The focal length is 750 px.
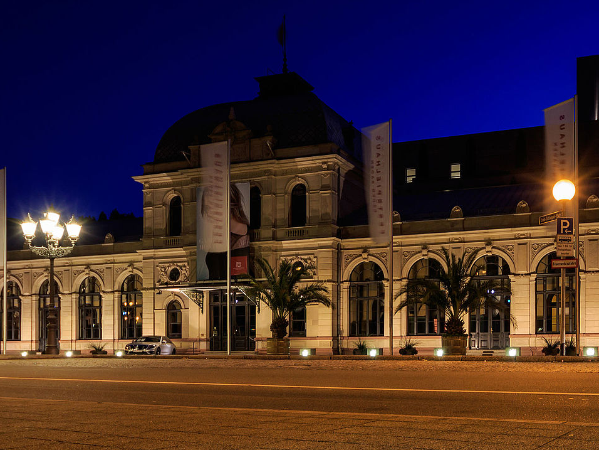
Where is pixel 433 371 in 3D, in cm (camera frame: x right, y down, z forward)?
(457, 498, 2509)

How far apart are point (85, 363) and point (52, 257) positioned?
6.38 metres

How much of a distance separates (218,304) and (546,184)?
23888mm

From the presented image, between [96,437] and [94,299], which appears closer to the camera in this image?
[96,437]

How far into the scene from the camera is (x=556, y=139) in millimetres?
33371

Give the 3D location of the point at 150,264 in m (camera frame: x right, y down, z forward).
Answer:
(-10.46, 2.85, 55.86)

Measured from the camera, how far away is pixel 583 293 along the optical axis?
41.7 meters

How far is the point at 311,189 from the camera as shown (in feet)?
167

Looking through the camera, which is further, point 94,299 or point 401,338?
point 94,299

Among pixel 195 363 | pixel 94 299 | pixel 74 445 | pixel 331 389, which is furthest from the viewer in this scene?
pixel 94 299

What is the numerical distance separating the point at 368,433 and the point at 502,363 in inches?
794

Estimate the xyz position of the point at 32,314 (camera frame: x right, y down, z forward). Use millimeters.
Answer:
(-20610, 7085, 62859)

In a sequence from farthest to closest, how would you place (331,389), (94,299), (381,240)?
1. (94,299)
2. (381,240)
3. (331,389)

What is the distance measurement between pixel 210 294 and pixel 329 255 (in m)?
9.15

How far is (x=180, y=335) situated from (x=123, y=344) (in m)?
5.85

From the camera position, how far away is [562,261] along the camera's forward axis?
26.4m

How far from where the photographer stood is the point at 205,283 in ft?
163

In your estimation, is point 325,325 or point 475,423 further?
point 325,325

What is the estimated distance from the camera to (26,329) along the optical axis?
206 ft

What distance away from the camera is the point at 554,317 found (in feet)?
140

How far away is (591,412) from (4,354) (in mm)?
47432

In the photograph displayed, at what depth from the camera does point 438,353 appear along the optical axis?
39.8 meters

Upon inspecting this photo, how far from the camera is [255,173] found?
52.8 metres
